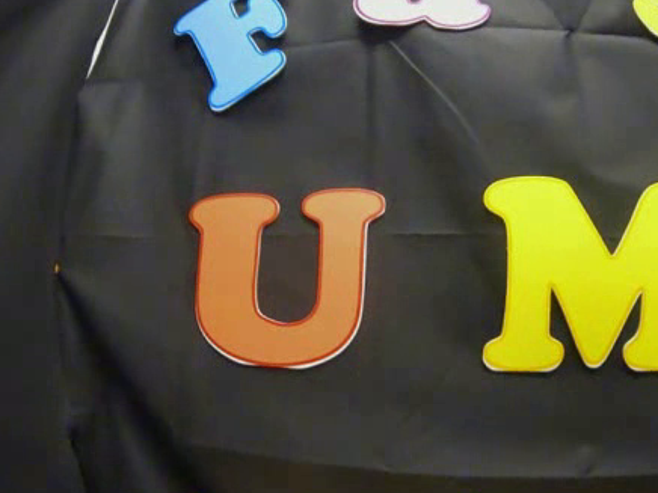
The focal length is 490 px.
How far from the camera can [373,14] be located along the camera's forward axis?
656mm

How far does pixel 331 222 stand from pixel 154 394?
1.359 feet

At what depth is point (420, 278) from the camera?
60.9 cm

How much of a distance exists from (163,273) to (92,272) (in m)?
0.14

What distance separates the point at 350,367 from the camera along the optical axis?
24.59 inches

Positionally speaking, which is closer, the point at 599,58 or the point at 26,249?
the point at 599,58

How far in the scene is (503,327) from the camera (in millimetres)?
564

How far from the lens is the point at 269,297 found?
0.67 m

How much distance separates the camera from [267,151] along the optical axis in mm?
693

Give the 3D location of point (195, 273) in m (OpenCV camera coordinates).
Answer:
(-0.203, 0.043, 0.708)

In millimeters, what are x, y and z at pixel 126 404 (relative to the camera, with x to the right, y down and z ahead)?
(-350, 295, 720)

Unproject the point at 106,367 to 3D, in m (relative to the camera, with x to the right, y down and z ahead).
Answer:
(-0.381, 0.221, 0.727)

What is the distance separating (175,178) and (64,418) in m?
0.52

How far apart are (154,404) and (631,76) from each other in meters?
0.92

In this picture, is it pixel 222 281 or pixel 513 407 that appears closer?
pixel 513 407

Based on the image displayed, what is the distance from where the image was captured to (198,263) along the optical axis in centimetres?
70.1

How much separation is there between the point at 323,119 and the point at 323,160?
72mm

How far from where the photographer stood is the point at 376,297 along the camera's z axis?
24.59 inches

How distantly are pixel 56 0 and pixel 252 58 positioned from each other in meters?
0.43

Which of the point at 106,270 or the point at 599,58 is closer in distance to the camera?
the point at 599,58

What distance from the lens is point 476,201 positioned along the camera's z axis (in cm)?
59.1
